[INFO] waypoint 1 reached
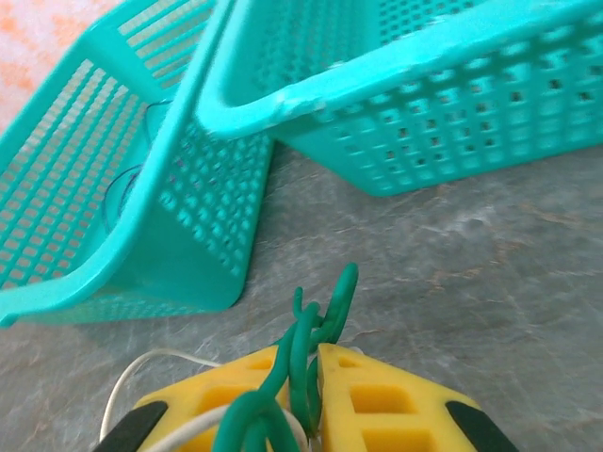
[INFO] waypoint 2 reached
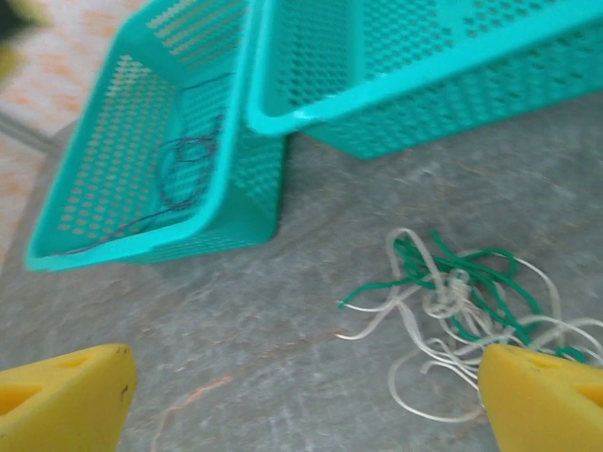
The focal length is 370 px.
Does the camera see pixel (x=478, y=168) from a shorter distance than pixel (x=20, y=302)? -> yes
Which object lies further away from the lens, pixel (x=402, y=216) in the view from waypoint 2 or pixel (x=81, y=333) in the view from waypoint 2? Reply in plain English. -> It would be pixel (x=81, y=333) in the view from waypoint 2.
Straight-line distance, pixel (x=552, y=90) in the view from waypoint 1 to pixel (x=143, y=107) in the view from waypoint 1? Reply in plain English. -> 42.2 cm or so.
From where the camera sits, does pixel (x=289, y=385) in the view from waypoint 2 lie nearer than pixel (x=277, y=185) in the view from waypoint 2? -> yes
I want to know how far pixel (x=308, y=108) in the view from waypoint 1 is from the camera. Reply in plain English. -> It's roughly 11.5 cm from the lens.
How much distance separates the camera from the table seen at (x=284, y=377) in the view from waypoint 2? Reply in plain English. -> 27.5 cm, roughly.
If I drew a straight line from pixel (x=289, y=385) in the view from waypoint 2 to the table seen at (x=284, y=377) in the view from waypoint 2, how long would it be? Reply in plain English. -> Somewhere around 0.8 cm.
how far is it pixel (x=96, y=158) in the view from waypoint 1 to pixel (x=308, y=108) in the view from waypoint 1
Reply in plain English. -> Somewhere around 33.5 cm.
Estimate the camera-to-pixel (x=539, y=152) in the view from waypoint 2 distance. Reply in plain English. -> 24.0 cm, roughly.
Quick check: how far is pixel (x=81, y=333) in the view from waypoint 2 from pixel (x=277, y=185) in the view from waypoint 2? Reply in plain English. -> Looks like 31.3 cm.
